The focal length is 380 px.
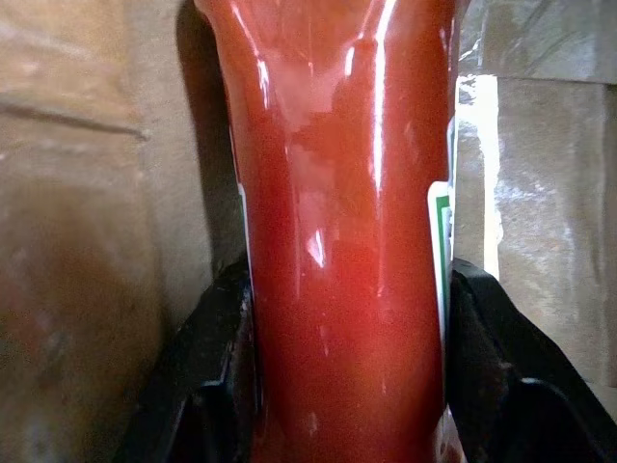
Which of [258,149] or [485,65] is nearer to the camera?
[258,149]

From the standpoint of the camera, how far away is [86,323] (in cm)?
6.5

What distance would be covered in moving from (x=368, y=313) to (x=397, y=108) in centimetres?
3.6

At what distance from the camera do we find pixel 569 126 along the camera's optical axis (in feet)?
0.372

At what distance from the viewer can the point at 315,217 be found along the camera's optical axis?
0.218 feet

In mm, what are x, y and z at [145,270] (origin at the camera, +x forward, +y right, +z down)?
(75, -31, 8)

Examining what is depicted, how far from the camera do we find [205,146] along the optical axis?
8.6 cm

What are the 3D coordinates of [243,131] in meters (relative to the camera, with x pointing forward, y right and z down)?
(0.070, -0.011, -0.018)

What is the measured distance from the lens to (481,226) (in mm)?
114

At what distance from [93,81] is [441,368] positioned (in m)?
0.083

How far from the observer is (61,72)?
0.063 metres

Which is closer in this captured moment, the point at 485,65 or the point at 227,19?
the point at 227,19

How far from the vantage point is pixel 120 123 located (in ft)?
0.234

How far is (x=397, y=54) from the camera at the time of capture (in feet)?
0.211

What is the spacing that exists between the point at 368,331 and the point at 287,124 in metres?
0.039

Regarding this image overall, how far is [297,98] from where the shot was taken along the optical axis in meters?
0.065

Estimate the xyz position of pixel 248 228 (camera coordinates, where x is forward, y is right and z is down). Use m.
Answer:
(0.074, -0.011, -0.001)

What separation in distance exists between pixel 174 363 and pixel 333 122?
4.7 centimetres

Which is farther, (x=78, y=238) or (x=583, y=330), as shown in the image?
(x=583, y=330)

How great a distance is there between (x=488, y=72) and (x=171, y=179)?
9.7 centimetres

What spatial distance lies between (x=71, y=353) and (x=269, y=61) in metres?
0.059
